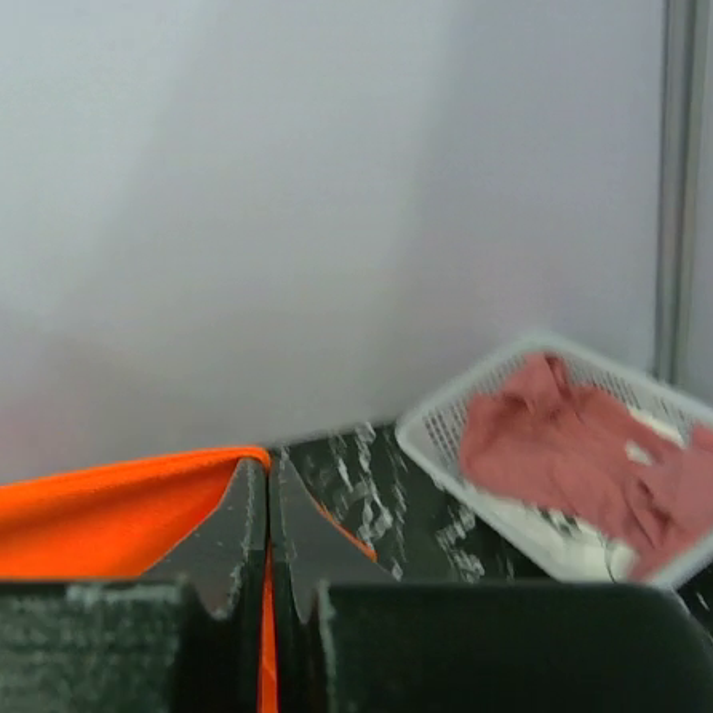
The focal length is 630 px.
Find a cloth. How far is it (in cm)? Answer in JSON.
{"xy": [550, 443], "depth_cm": 78.1}
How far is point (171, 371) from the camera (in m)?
0.94
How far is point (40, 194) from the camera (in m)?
0.76
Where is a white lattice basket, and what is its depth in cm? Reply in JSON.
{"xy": [430, 430], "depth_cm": 82.6}
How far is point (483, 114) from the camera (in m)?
0.67
